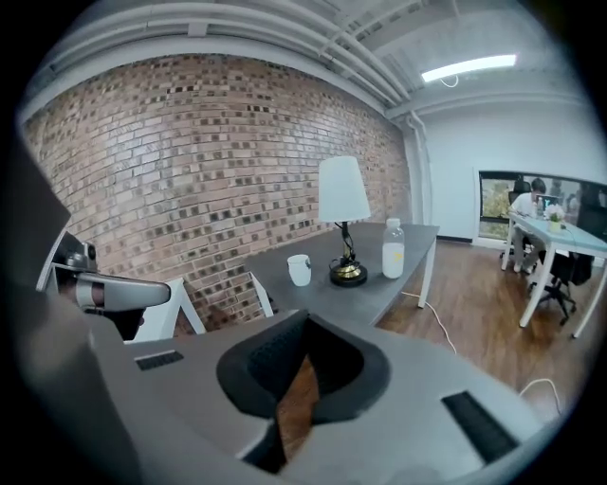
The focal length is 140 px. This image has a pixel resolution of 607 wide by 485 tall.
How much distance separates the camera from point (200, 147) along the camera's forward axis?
64.4cm

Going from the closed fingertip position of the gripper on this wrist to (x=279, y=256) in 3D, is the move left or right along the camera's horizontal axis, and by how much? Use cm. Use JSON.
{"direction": "left", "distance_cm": 14.1}

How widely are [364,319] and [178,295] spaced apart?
2.629 feet

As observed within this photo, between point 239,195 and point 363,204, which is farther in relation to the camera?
point 239,195

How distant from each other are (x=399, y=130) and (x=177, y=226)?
3691 millimetres

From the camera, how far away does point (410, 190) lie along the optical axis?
8.104 feet

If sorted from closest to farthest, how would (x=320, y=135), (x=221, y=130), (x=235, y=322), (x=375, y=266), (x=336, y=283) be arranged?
(x=336, y=283) → (x=375, y=266) → (x=221, y=130) → (x=235, y=322) → (x=320, y=135)

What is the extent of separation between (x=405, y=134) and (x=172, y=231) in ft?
12.55

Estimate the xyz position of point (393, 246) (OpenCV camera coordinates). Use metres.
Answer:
(0.268, 0.022, 0.393)

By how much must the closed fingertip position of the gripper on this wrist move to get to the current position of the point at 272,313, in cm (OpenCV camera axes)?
(-22.5, 48.2, 85.2)

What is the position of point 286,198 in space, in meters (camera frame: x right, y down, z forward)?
(-0.128, -0.300, 1.010)

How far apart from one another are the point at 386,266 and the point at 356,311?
192mm

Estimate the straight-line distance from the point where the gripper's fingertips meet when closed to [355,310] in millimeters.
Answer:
282

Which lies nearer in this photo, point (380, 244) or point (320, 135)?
point (380, 244)

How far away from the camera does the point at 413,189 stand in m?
2.43

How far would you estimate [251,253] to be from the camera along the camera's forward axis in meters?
0.91

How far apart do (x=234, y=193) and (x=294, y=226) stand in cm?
48.0

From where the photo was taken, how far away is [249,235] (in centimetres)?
89.3

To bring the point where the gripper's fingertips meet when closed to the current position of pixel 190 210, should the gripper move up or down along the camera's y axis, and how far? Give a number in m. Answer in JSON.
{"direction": "up", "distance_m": 0.217}

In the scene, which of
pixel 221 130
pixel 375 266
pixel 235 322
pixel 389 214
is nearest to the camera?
pixel 375 266

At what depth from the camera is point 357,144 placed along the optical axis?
4.580 ft

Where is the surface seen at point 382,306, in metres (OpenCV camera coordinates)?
(0.195, 0.167, 0.312)

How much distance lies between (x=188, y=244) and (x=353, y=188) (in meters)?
0.88

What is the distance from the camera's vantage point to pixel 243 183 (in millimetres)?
826

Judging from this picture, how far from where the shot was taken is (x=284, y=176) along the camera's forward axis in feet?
3.20

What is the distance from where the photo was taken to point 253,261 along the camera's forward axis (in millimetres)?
789
